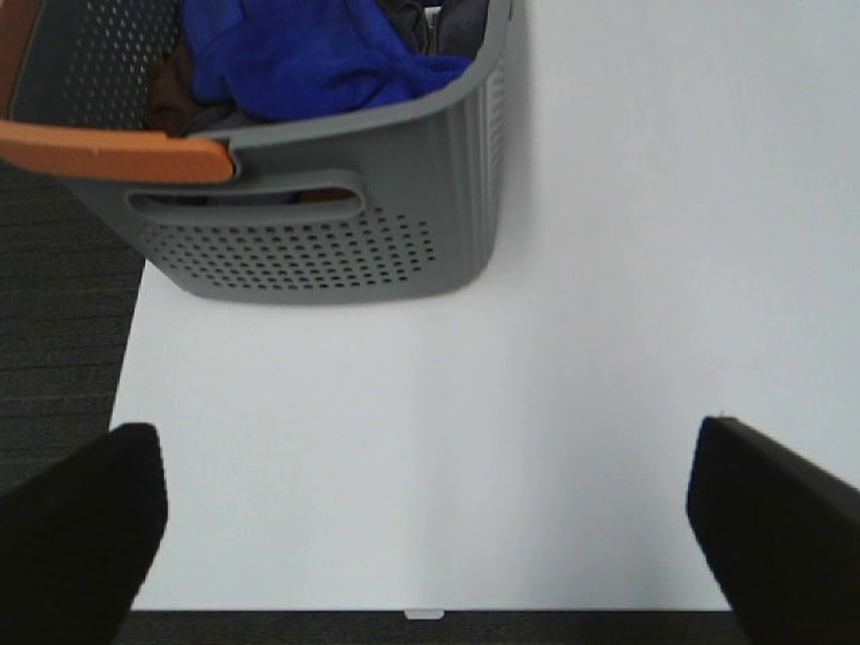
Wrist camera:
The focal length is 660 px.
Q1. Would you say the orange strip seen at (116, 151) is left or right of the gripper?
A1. left

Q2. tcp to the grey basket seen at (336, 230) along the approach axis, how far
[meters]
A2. approx. 0.246 meters

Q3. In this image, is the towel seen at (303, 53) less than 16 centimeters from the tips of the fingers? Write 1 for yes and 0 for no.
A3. 0

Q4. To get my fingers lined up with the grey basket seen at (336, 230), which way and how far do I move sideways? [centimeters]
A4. left 4.6 centimeters

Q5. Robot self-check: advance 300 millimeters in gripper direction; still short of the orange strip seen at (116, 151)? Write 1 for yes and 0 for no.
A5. 0

